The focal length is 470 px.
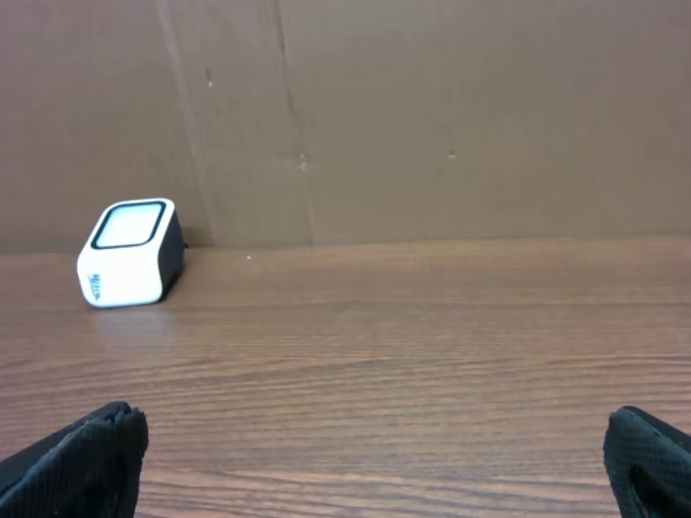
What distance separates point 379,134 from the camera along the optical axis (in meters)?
0.575

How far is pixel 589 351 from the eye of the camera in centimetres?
37.7

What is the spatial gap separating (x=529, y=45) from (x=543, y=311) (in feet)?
0.978

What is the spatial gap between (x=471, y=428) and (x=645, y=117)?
16.91 inches

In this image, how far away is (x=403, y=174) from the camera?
591mm

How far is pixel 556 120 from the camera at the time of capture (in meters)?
0.531

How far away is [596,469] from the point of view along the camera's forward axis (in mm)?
278

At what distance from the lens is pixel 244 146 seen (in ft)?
2.010

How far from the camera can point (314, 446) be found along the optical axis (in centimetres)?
32.8

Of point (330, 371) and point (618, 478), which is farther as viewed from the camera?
point (330, 371)

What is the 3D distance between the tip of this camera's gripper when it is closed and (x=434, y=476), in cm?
22.8

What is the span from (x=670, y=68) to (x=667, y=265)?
0.723ft

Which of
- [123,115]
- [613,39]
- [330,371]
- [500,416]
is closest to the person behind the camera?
[500,416]

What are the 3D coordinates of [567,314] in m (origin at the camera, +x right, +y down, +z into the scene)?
(0.213, 0.053, 0.429)

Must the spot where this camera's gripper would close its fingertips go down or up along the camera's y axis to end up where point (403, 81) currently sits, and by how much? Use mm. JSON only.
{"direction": "up", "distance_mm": 244}

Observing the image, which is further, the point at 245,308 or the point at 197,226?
the point at 197,226

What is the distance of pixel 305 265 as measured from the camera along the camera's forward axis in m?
0.592

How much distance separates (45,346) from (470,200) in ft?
1.640

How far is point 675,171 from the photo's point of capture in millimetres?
531

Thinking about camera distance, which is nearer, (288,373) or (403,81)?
(288,373)

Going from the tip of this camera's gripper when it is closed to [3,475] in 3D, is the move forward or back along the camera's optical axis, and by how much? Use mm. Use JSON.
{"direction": "back", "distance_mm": 28}

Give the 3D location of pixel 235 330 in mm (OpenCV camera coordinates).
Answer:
(-109, 71, 479)

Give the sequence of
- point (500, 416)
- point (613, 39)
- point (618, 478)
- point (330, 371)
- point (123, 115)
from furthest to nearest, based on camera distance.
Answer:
1. point (123, 115)
2. point (613, 39)
3. point (330, 371)
4. point (500, 416)
5. point (618, 478)

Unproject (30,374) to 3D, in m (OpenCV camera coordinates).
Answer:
(-0.287, 0.106, 0.451)

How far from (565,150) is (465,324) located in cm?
26.9

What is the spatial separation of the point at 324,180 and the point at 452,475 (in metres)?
0.413

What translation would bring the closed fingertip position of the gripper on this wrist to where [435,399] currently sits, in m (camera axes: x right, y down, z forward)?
(0.061, 0.073, 0.258)
